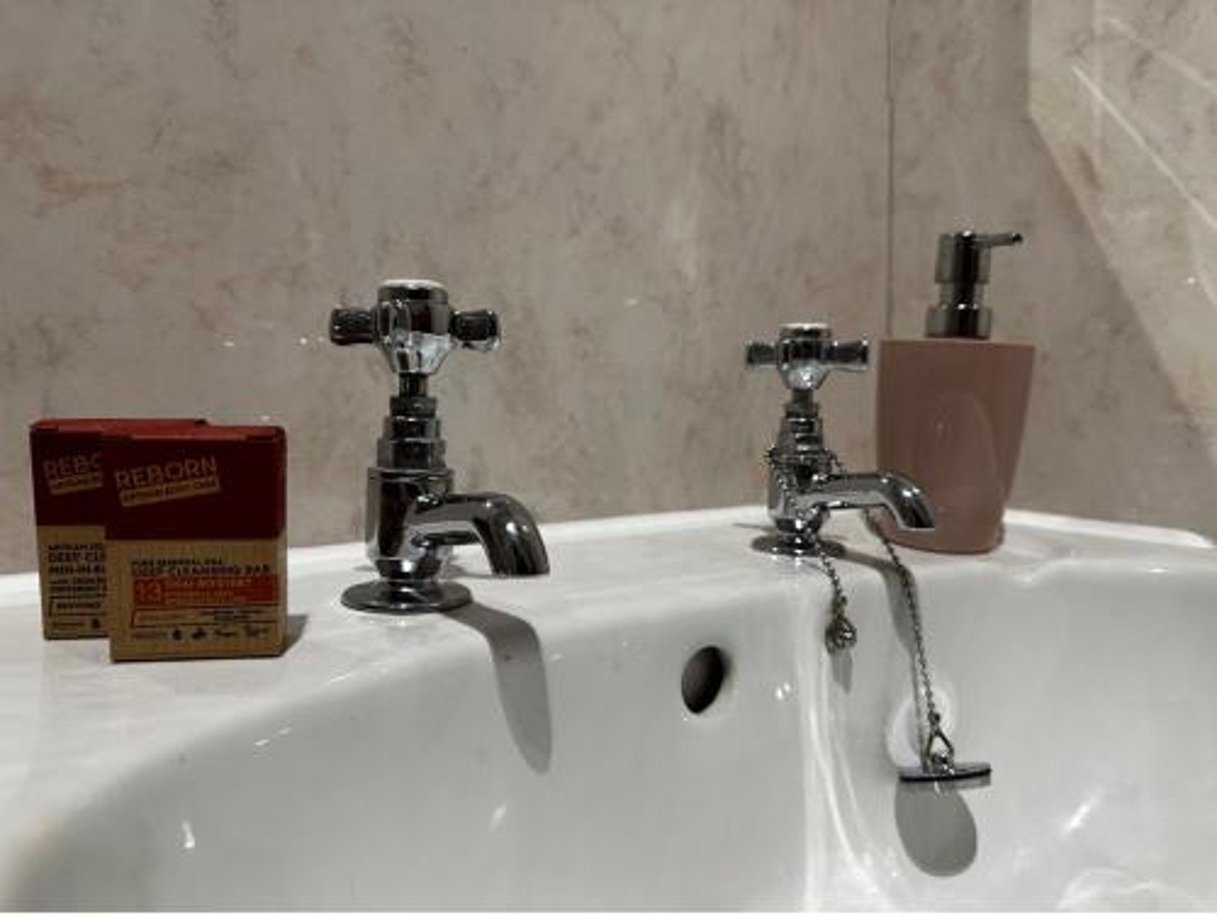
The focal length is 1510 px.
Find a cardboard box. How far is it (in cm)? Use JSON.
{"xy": [195, 541], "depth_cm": 55.8}
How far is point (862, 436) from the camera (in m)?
0.945
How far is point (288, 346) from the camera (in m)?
0.712
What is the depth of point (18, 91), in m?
0.645
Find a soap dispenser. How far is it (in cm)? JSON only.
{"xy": [955, 405], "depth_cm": 76.6}
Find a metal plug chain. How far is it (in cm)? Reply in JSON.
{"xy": [848, 631], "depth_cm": 71.6}
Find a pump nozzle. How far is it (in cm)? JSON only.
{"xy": [965, 283], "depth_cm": 77.9}
